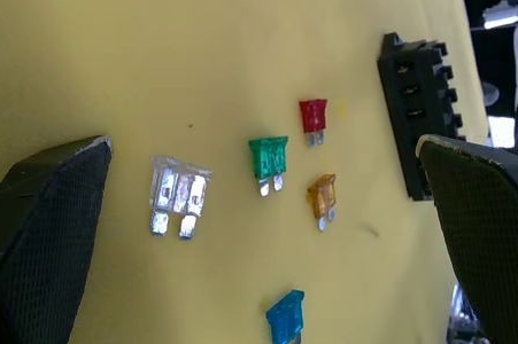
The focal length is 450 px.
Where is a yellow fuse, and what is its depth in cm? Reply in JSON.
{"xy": [319, 196], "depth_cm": 17.5}
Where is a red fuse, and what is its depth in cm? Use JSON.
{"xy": [314, 117], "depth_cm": 18.0}
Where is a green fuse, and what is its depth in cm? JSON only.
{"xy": [268, 158], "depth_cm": 14.8}
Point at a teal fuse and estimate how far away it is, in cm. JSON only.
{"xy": [285, 321], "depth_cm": 14.0}
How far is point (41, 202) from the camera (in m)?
0.066
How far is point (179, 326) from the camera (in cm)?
10.8
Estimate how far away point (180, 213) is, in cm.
11.5
